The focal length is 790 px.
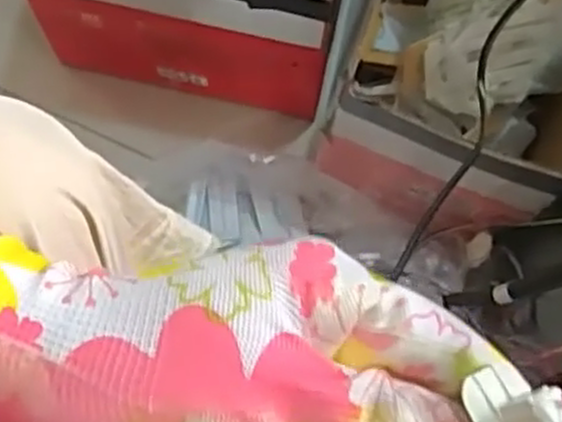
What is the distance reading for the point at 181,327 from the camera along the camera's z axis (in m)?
0.189

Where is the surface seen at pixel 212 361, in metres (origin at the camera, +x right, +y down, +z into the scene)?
(-0.016, 0.035, 0.186)

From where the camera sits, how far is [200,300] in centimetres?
19.2

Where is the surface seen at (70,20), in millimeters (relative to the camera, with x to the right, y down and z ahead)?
(-184, -166, 680)

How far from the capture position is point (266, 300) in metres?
0.192

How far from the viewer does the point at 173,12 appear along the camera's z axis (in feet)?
2.038

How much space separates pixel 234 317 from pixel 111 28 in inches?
21.28

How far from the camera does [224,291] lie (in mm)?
192

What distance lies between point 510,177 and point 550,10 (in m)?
0.159

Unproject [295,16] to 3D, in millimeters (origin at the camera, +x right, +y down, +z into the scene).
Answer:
(11, -147, 591)

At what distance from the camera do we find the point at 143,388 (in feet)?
0.605

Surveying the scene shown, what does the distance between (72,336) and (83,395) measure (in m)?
0.015

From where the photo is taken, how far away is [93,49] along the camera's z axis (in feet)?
2.439

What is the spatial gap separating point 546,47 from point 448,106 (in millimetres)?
88

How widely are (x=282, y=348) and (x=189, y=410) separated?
0.086 feet

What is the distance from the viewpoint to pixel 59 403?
0.193 metres

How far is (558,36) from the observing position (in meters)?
0.609

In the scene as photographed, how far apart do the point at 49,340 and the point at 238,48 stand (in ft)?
1.633
